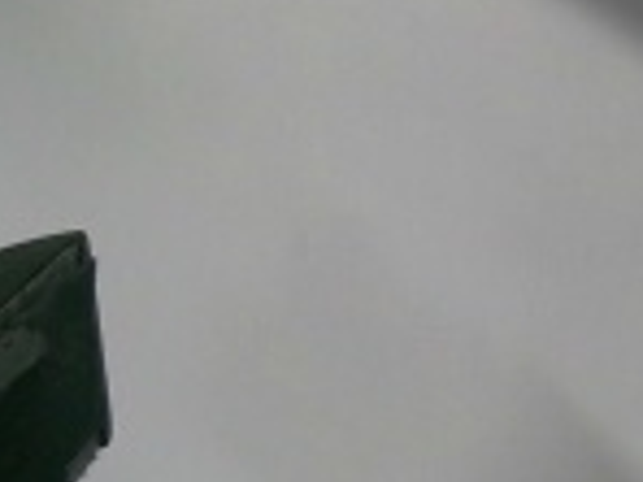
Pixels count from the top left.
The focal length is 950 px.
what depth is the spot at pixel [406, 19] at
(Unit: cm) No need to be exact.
21 cm

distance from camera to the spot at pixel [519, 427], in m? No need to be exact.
0.16 m

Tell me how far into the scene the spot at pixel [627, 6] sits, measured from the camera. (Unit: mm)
203 mm

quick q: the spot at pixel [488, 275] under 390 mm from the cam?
yes

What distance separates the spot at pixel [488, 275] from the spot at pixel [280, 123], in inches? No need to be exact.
2 in

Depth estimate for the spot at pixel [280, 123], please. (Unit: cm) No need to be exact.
20 cm

